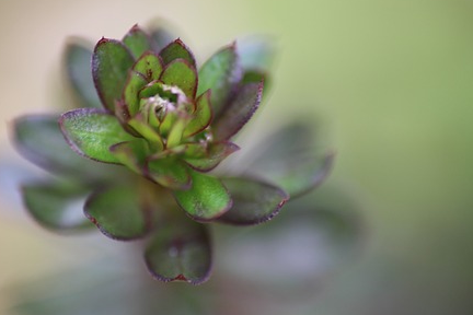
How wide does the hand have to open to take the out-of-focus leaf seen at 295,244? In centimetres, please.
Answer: 0.7 cm
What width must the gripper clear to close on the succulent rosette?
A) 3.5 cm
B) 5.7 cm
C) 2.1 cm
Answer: C
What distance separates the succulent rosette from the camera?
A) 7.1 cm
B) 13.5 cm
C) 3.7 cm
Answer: A
